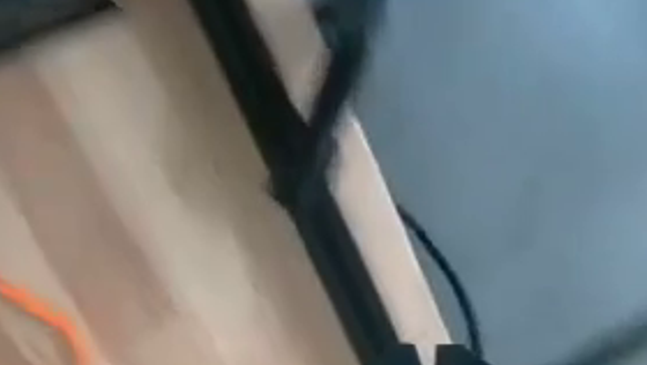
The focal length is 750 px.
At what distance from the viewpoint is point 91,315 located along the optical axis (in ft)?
1.033

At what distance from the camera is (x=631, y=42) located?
1.137m

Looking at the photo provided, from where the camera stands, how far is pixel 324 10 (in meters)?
0.314

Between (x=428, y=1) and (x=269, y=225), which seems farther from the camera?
(x=428, y=1)

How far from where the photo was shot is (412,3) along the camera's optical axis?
107.6cm

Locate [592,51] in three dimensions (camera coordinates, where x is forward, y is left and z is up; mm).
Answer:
(1129, -408, 197)

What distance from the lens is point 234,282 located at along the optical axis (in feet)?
1.062

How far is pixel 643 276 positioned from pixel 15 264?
1106 millimetres

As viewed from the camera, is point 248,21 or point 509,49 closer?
point 248,21

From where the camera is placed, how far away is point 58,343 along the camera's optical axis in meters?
0.314

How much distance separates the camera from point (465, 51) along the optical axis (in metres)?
1.097

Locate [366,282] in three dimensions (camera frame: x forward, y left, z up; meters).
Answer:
(0.329, -0.019, -0.045)

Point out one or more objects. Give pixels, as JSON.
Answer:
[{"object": "orange band", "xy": [10, 336]}]

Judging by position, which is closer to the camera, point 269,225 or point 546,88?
point 269,225

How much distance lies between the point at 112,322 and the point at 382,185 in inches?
5.06

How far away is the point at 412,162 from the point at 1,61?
0.852 metres

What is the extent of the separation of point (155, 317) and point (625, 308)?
1.054 metres

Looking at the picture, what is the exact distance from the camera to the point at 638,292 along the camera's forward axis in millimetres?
1195
